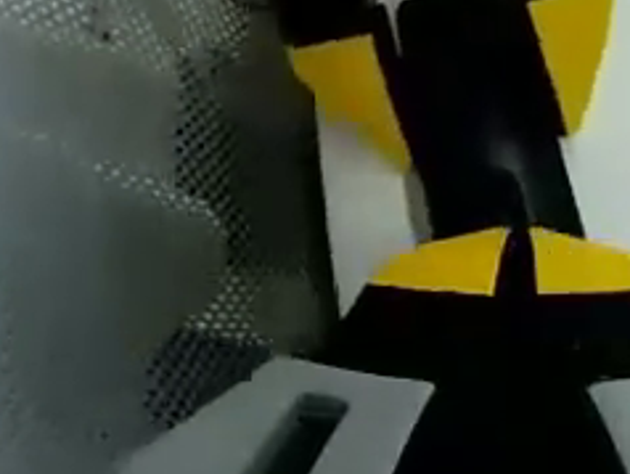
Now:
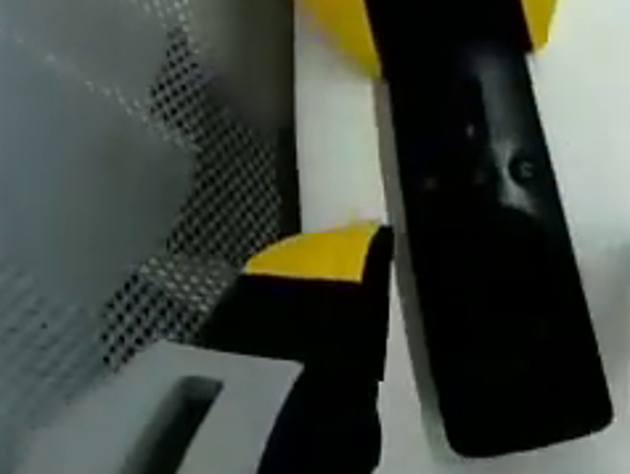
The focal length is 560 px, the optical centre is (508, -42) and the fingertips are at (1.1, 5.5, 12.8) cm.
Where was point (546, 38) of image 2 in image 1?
[580, 123]
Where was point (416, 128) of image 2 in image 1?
[453, 228]
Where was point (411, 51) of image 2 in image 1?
[442, 143]
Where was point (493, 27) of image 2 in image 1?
[526, 119]
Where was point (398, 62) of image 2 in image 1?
[429, 155]
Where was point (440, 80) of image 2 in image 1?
[475, 175]
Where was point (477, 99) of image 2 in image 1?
[515, 194]
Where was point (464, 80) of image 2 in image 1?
[500, 175]
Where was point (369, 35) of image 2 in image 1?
[396, 128]
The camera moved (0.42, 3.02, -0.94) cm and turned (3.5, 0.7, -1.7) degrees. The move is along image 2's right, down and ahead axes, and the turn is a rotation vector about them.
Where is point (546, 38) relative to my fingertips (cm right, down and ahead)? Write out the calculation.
Match in image 1: (580, 123)
Lens distortion: small
Without the rotation = (580, 123) rotated by (-3.5, -0.7, 1.7) degrees = (569, 163)
Disparity in y = 163 - 38 = 125 px
Pixels from centre = 163 - (-42) = 205 px
Depth = (focal length * move down - pixels from centre * move ahead) / disparity = (560 * 3.02 - 205 * (-0.94)) / 125 = (1691.2 - (-192.7)) / 125 = 1883.9 / 125 = 15.1 cm
Right of the camera = (x - centre x) * depth / focal length = (546 - 508) * 15.1 / 560 = 1.0 cm
Down from the camera = (y - centre y) * depth / focal length = (38 - (-42)) * 15.1 / 560 = 2.2 cm
From the fingertips = (right, down, depth) - fingertips = (1.0, 2.2, 15.1) - (1.1, 5.5, 12.8) = (-0.1, -3.3, 2.3) cm
Between the fingers? no
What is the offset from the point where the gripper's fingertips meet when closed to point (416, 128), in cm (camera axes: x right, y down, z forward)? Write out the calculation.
Match in image 1: (453, 228)
Lens distortion: too large to triangulate
Depth by eye ≈ 13.7 cm
Right of the camera = (x - centre x) * depth / focal length = (416 - 508) * 13.7 / 560 = -2.3 cm
Down from the camera = (y - centre y) * depth / focal length = (128 - (-42)) * 13.7 / 560 = 4.2 cm
From the fingertips = (right, down, depth) - fingertips = (-2.3, 4.2, 13.7) - (1.1, 5.5, 12.8) = (-3.4, -1.3, 0.9) cm
Between the fingers? maybe
